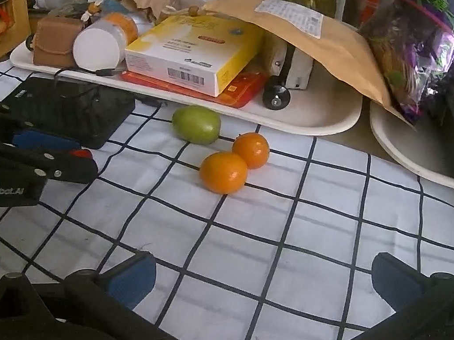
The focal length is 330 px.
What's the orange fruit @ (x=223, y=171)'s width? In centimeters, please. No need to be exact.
3

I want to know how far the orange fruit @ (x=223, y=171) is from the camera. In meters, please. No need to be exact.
0.21

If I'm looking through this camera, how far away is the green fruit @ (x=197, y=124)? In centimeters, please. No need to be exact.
24

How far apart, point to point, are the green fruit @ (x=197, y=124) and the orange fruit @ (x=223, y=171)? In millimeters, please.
52

